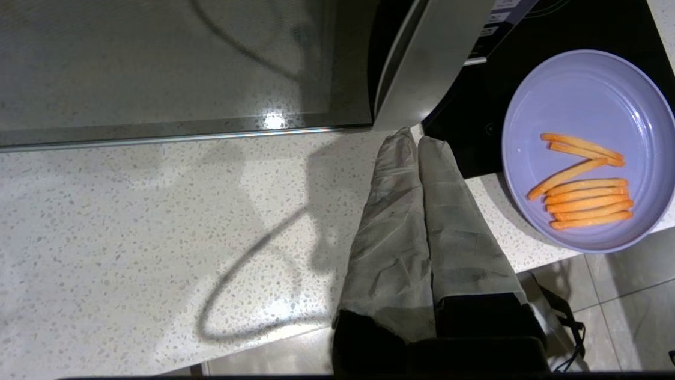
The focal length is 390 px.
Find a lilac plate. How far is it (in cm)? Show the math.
Location: (586, 96)
Endpoints: (591, 50), (591, 252)
Apparent size = 252 - 50 = 202 px
Physical size ≈ 20.0 cm
Distance from the camera = focal length × physical size / apparent size = 390 × 20.0 / 202 = 38.6 cm
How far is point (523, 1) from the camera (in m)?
0.28
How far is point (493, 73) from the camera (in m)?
0.41
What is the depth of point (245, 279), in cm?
34.6
